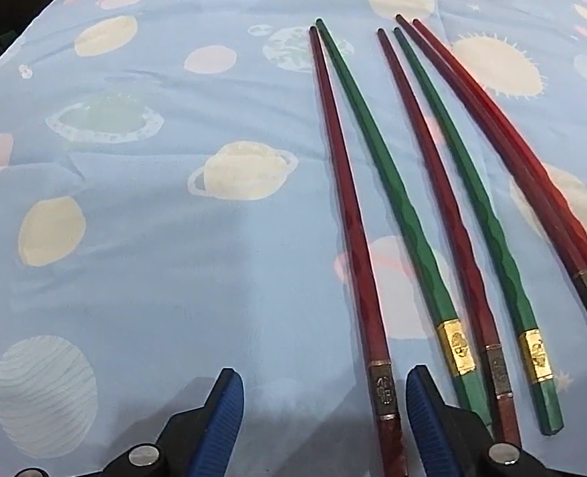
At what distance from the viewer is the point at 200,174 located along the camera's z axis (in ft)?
0.557

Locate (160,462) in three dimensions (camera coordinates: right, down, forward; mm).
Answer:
(-28, 45, 72)

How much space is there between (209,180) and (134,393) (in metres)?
0.089

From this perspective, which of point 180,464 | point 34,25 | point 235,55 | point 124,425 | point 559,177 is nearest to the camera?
point 180,464

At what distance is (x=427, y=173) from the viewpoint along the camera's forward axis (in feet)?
0.566

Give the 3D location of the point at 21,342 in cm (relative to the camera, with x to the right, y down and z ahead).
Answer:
(-10.6, 3.8, 13.0)

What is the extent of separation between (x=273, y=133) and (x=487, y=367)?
13.2 cm

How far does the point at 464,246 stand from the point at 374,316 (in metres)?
0.047

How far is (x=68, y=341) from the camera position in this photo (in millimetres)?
131

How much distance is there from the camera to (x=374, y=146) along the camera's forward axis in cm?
17.8

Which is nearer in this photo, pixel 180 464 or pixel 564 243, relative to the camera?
pixel 180 464

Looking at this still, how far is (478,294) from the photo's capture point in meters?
0.140

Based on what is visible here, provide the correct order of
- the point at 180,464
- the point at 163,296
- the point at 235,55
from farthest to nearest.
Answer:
the point at 235,55 → the point at 163,296 → the point at 180,464

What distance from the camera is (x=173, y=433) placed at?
0.084m

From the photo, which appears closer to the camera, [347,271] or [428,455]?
[428,455]

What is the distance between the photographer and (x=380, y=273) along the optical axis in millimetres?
148

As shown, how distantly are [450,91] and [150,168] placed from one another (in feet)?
0.521

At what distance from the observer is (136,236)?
0.154 metres

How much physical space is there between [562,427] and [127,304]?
0.541 ft

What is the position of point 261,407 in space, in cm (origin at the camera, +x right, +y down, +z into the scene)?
(-1.1, 5.3, 12.2)

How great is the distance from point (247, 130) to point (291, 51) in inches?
2.71

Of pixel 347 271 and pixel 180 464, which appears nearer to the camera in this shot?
pixel 180 464

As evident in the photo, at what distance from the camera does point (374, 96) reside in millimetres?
198
